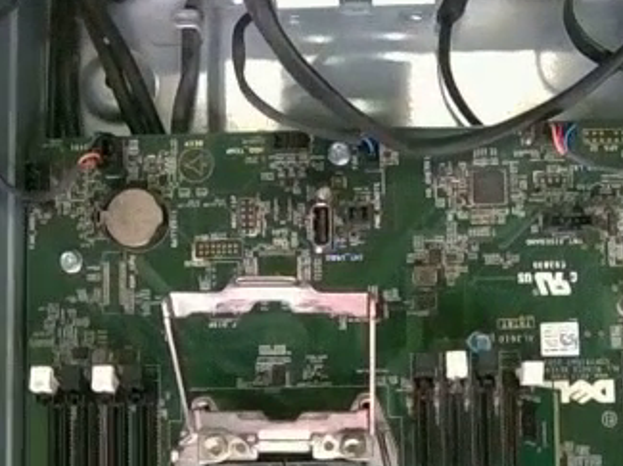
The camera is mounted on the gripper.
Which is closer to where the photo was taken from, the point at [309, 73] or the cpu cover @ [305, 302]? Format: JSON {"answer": "point at [309, 73]"}
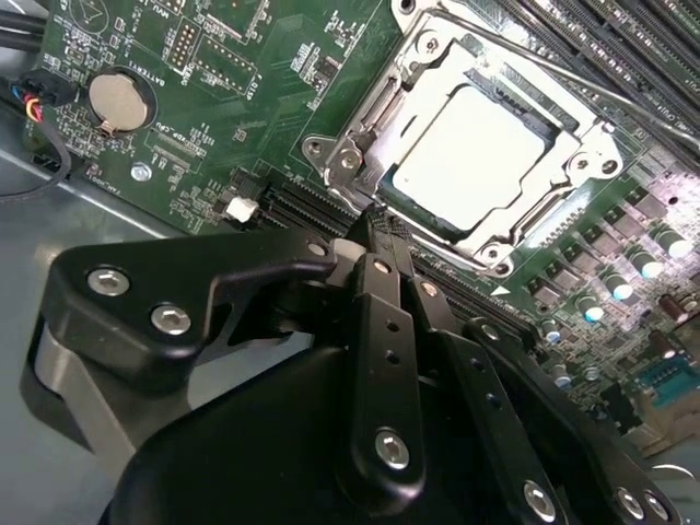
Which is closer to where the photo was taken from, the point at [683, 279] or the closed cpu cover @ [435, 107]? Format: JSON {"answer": "closed cpu cover @ [435, 107]"}
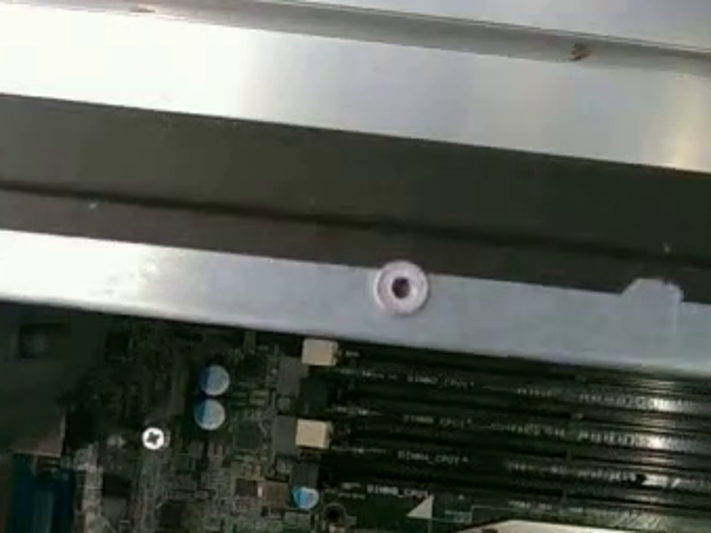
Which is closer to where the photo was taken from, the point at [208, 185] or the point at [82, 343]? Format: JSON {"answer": "point at [208, 185]"}
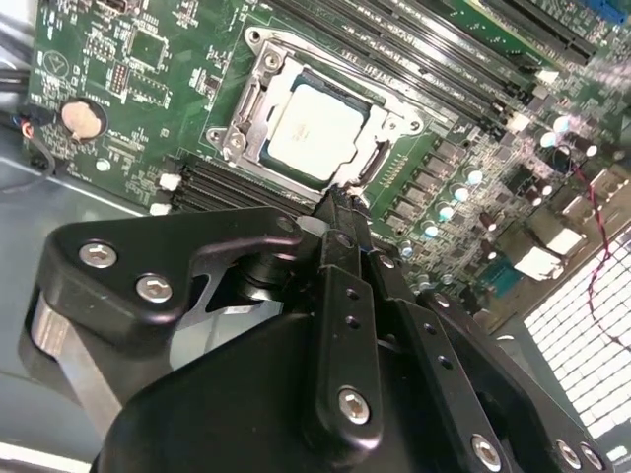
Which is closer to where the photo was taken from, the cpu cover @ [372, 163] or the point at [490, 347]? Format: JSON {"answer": "point at [490, 347]"}
